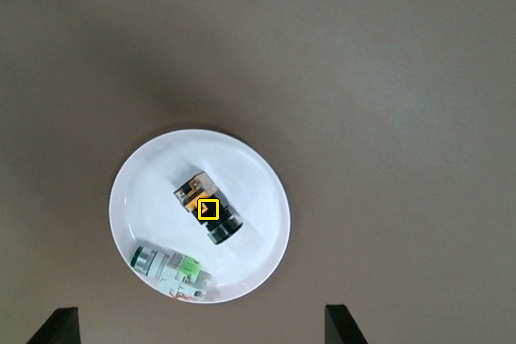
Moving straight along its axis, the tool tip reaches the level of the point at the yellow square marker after two hundred thirty millimetres.
